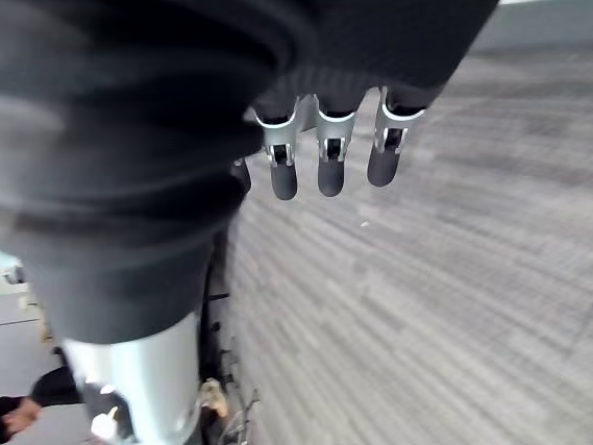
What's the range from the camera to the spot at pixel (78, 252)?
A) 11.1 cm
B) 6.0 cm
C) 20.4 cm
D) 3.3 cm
B)
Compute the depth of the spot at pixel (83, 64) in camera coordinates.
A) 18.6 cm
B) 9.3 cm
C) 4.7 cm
C)
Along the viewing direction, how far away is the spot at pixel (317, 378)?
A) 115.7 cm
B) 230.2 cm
A)
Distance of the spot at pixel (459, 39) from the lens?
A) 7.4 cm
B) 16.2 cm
A)
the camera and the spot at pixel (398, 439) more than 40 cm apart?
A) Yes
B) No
A)
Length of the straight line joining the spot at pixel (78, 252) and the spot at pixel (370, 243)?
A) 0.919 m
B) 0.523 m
A)
